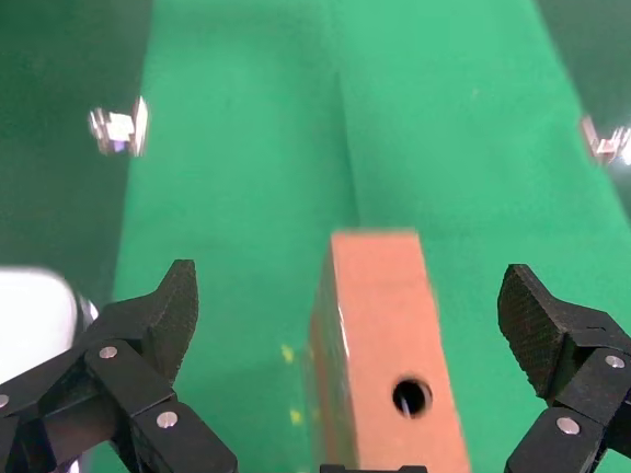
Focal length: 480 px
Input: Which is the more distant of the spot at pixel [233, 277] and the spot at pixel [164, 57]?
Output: That would be the spot at pixel [164, 57].
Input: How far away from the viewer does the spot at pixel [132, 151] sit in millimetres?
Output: It's about 627mm away.
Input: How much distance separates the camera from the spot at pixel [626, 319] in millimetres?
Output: 499mm.
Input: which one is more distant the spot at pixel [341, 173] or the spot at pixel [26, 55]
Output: It would be the spot at pixel [26, 55].
